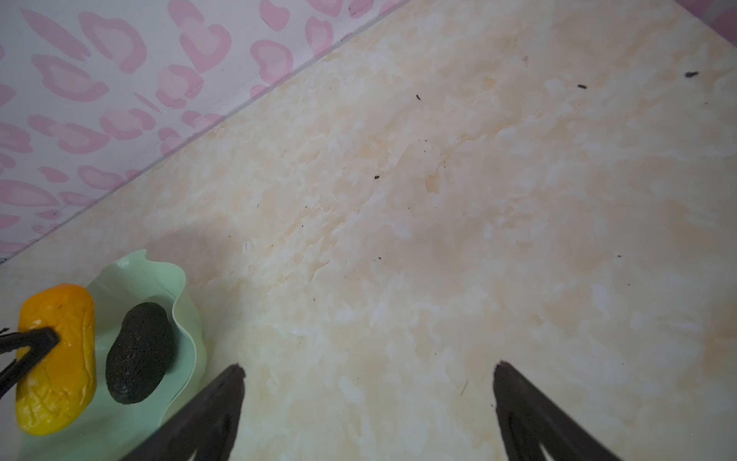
Suppose someone nudged the dark avocado at (142, 352) closer to the gripper. In the camera's view, would it shift right or left?
right
The dark avocado at (142, 352) sits toward which compass direction, east or west, if this photo was taken with the camera level and looking south?
east
Would a gripper nudging the yellow-orange gourd at (60, 370) straight to the image's vertical midline push it left or right?
right
Which direction, right or left, would you tug the pale green fruit bowl at (111, 426) to get it farther from the middle of the image?
left
